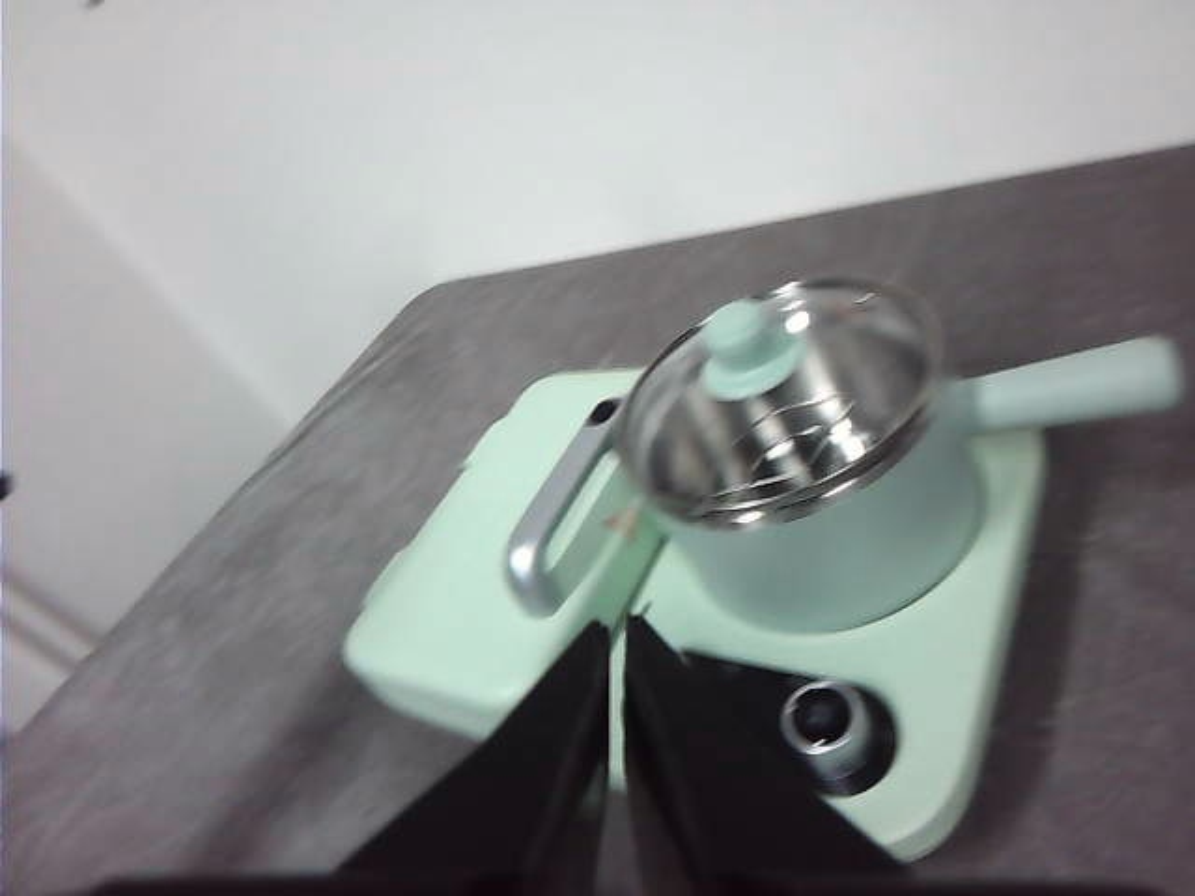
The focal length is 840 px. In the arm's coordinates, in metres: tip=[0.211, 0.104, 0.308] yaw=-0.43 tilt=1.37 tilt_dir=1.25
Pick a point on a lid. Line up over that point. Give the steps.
Lid: at (790, 396)
Spot straight below the gripper: below the image
Gap right in the image ≈ 0.023 m
Gap up in the image ≈ 0.248 m
Image right, in the arm's axes = (cos(yaw), sin(yaw)) = (cos(-0.43), sin(-0.43)) = (0.909, -0.417)
Image up, in the arm's axes = (-sin(yaw), cos(yaw)) = (0.417, 0.909)
Move = gap right · image right + gap up · image up = 0.023 · (0.909, -0.417) + 0.248 · (0.417, 0.909) = (0.124, 0.216) m
Goal = tip + move = (0.211, 0.104) + (0.124, 0.216) = (0.335, 0.320) m
Length of the move = √(0.124² + 0.216²) = 0.249 m
Lined up to begin with (within 0.02 m)? 0.249 ≥ 0.02, so no
